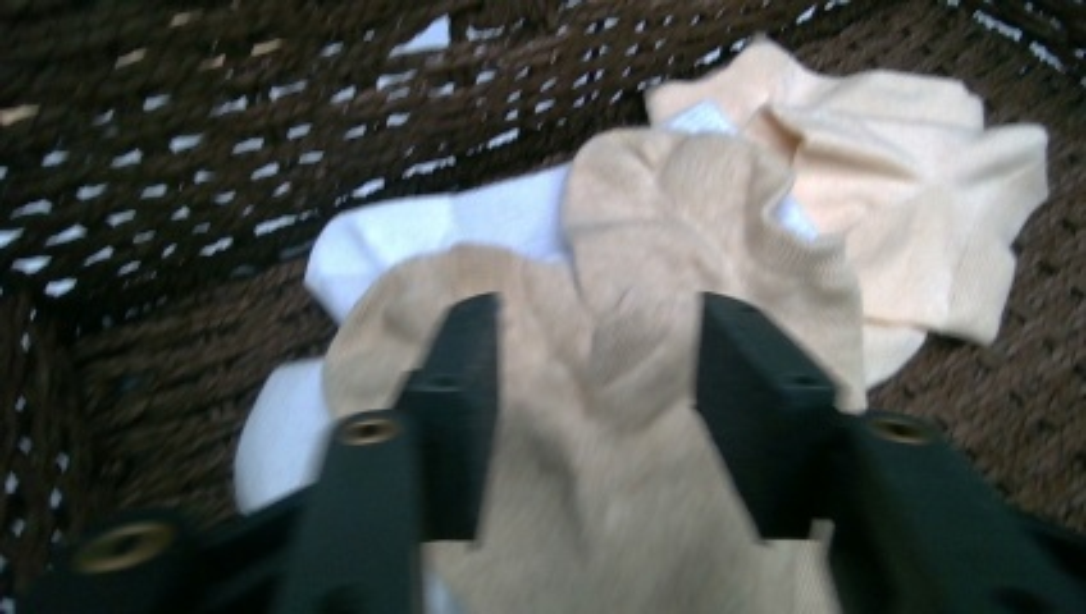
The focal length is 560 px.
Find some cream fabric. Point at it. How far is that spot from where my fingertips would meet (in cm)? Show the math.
Where the fingertips would meet: pixel (591, 344), depth ≈ 11.4 cm
Cream fabric: pixel (920, 185), depth ≈ 18.1 cm
Ahead = object depth - fingertip depth = 18.1 - 11.4 = 6.7 cm
Right of the fingertips ≈ 11.4 cm
Down from the fingertips ≈ -4.7 cm
Straight-line distance = √(ahead² + right² + down²) = √(6.7² + 11.4² + (-4.7)²) = 14.0 cm
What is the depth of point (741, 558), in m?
0.110
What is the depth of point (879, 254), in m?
0.178
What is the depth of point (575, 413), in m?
0.122
